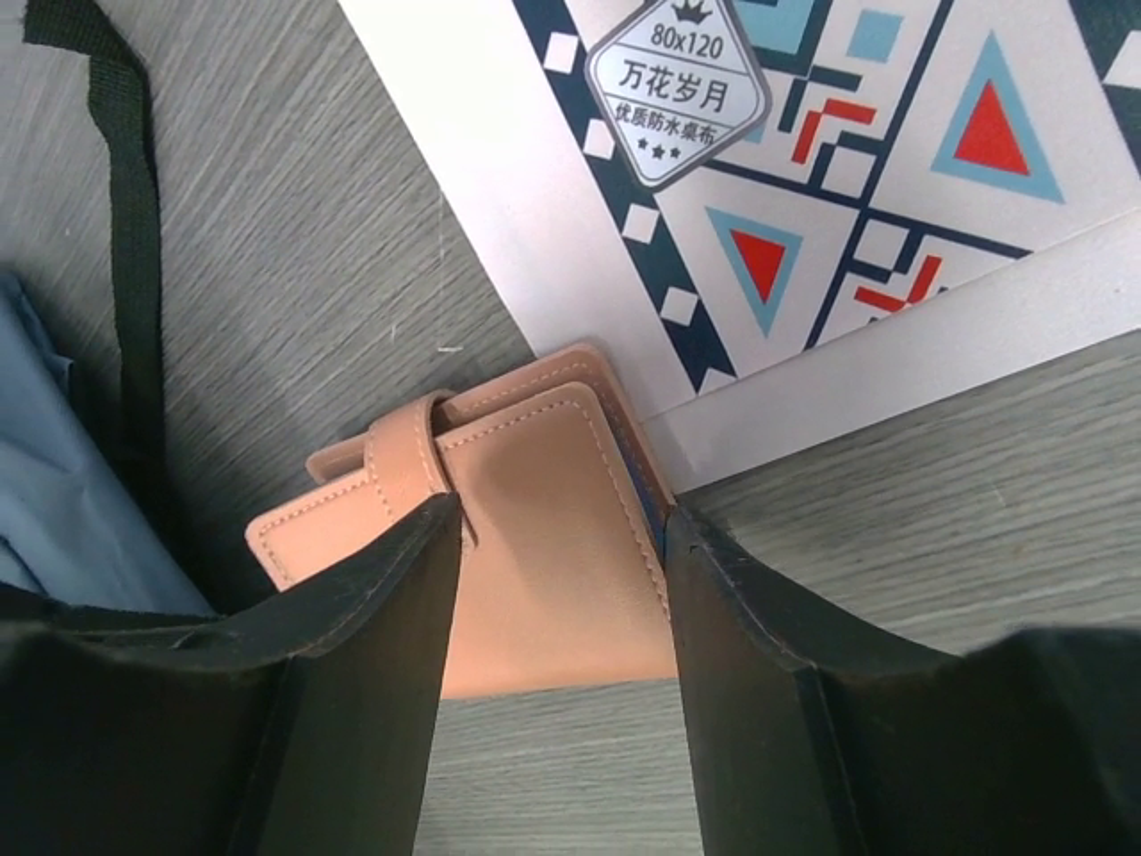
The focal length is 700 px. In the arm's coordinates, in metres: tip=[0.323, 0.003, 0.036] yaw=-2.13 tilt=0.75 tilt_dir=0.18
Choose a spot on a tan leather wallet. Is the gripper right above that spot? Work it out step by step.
Tan leather wallet: pixel (541, 450)
Where the gripper would land: (561, 510)
Gap right in the image ≈ -0.005 m
Gap up in the image ≈ 0.013 m
Image right, in the arm's axes = (cos(yaw), sin(yaw)) = (cos(-2.13), sin(-2.13)) = (-0.531, -0.848)
Image up, in the arm's axes = (-sin(yaw), cos(yaw)) = (0.848, -0.531)
Move = gap right × image right + gap up × image up = -0.005 × (-0.531, -0.848) + 0.013 × (0.848, -0.531) = (0.014, -0.003) m
New position = tip + move = (0.323, 0.003) + (0.014, -0.003) = (0.337, 0.000) m
Length of the move = √(0.014² + (-0.003)²) = 0.014 m
Lined up (within 0.02 m)? 0.014 < 0.02, so yes
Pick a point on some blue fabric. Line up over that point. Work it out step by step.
Blue fabric: pixel (77, 543)
Where the gripper would land: (561, 510)
Gap right in the image ≈ -0.176 m
Gap up in the image ≈ -0.049 m
Image right, in the arm's axes = (cos(yaw), sin(yaw)) = (cos(-2.13), sin(-2.13)) = (-0.531, -0.848)
Image up, in the arm's axes = (-sin(yaw), cos(yaw)) = (0.848, -0.531)
Move = gap right × image right + gap up × image up = -0.176 × (-0.531, -0.848) + (-0.049) × (0.848, -0.531) = (0.052, 0.175) m
New position = tip + move = (0.323, 0.003) + (0.052, 0.175) = (0.375, 0.178) m
Length of the move = √(0.052² + 0.175²) = 0.183 m
Lined up to begin with (within 0.02 m)? 0.183 ≥ 0.02, so no
